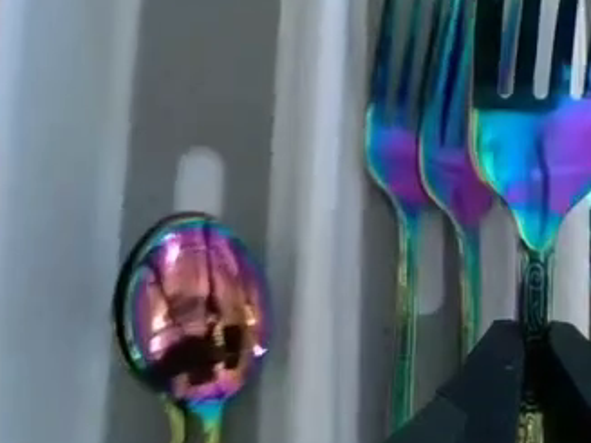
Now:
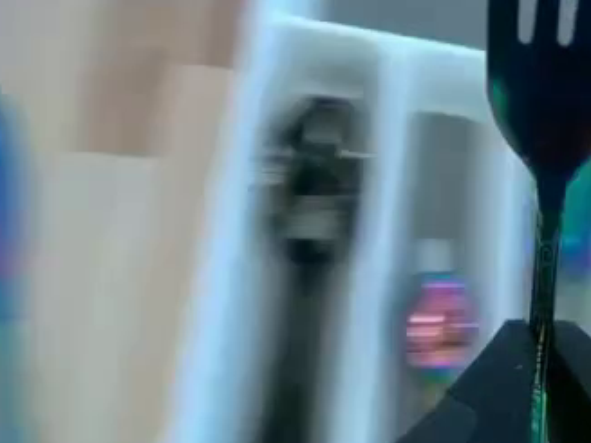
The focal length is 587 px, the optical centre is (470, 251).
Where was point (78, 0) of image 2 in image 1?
out of view
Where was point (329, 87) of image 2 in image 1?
out of view
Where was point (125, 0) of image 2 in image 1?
out of view
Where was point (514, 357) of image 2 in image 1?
on the gripper
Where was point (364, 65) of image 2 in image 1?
out of view
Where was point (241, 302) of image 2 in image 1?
out of view
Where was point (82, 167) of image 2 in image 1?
out of view
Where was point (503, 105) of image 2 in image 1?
moved
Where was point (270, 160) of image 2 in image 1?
out of view
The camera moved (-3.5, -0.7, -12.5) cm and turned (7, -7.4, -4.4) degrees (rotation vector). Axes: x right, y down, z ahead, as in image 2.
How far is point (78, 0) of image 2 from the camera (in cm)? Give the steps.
Match in image 1: out of view, so can't triangulate
Depth ~ 28.6 cm
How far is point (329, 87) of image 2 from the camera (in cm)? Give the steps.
Match in image 1: out of view, so can't triangulate
Depth ~ 28.5 cm
